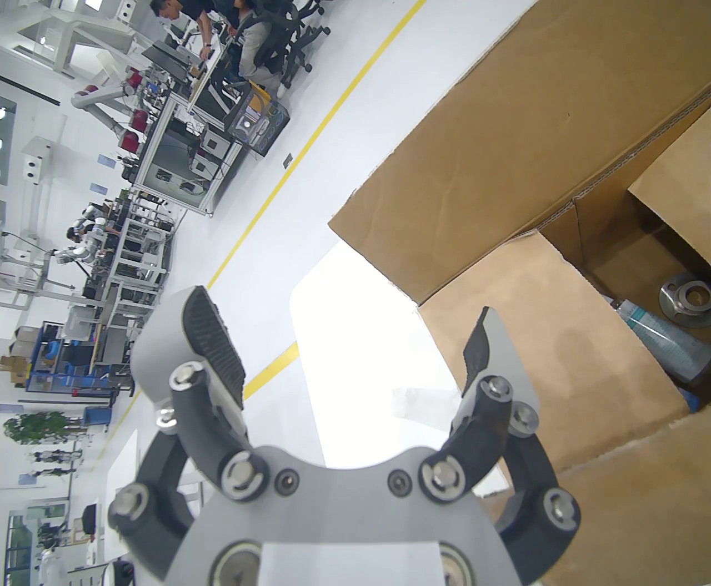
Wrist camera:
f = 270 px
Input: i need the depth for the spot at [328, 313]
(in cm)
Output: 58.8 centimeters.
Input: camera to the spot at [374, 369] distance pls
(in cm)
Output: 47.3 centimeters.
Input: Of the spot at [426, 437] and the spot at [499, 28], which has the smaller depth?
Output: The spot at [426, 437].
